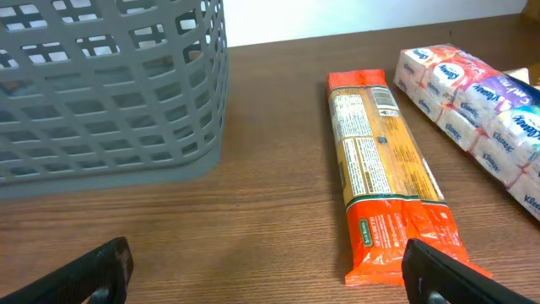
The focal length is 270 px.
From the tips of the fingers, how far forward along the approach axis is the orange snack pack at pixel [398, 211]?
4.3 in in the pointing direction.
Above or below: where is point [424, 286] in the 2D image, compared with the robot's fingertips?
In the 2D image, point [424, 286] is below the robot's fingertips.
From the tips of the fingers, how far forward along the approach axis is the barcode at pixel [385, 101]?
10.4 in in the pointing direction.
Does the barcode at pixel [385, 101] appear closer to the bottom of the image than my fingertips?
Nope.
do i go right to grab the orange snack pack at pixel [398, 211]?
yep
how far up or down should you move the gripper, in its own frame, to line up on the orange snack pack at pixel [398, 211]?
Shift 2.5 in down.
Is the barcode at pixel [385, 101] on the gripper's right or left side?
Hmm, right.
